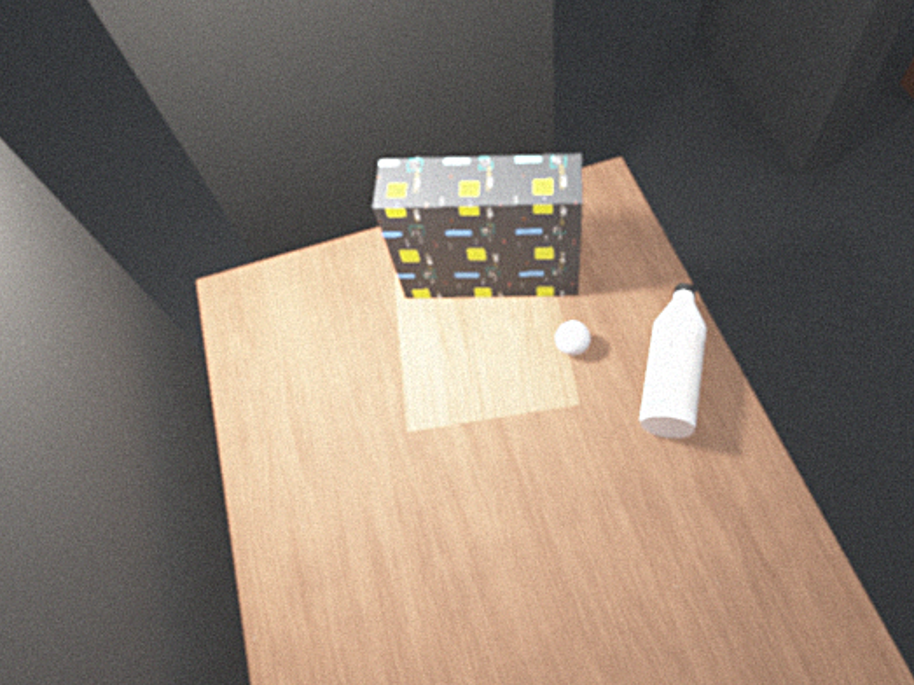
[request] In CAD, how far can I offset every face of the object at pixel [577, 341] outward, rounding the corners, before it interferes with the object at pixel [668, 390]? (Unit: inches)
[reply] 3.3
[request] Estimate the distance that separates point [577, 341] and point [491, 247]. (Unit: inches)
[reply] 6.6
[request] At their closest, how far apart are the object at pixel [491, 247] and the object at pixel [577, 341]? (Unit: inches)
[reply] 2.4
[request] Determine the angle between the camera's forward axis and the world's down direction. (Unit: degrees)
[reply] 31
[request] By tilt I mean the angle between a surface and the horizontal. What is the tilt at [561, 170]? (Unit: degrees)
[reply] 0
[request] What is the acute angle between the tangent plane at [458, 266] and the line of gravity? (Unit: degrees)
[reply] 0
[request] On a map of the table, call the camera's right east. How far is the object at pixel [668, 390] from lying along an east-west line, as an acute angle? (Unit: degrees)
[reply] 75
